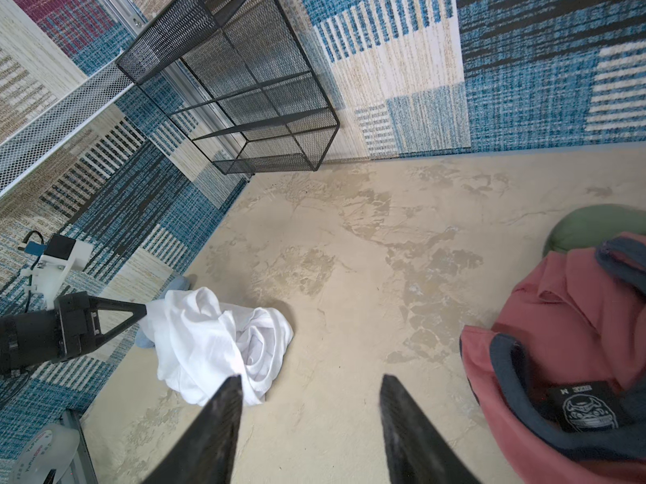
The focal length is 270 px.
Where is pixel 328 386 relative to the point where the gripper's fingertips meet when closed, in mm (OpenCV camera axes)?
(11, 127, 263)

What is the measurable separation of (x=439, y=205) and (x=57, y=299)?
51.6 cm

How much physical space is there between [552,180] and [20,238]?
3.011 ft

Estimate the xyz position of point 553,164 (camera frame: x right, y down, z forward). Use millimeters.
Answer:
(314, -99, 387)

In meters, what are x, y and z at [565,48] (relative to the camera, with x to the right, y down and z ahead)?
(0.291, -0.219, 0.339)

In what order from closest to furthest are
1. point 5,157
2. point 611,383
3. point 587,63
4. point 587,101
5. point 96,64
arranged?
point 611,383 → point 587,63 → point 587,101 → point 5,157 → point 96,64

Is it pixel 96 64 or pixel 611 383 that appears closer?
pixel 611 383

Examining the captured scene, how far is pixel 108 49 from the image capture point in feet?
1.904

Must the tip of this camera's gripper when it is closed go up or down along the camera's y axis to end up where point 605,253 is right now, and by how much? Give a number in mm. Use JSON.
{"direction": "up", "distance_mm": 41}

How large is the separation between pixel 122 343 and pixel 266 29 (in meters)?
0.753

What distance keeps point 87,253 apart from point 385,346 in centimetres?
41.3

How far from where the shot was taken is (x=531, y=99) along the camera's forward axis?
39.4cm

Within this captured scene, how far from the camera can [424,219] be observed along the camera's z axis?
43.6cm

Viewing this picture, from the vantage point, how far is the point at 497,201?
39.6 centimetres

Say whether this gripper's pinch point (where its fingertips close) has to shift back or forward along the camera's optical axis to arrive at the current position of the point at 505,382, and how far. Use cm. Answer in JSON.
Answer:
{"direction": "forward", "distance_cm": 12.4}

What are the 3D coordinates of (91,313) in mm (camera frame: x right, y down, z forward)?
(-286, 83, 324)

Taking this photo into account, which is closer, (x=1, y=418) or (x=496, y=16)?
(x=496, y=16)

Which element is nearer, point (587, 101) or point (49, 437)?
point (587, 101)

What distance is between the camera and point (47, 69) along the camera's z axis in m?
0.510

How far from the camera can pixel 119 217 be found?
2.080ft

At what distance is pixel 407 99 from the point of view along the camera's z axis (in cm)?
47.6

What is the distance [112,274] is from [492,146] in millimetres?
844

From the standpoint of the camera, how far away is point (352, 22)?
422 millimetres

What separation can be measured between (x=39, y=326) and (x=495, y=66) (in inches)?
25.34

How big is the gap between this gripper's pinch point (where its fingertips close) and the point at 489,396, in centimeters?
20.5

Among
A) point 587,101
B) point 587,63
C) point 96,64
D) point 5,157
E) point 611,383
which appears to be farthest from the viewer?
point 96,64

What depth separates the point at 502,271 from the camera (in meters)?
0.340
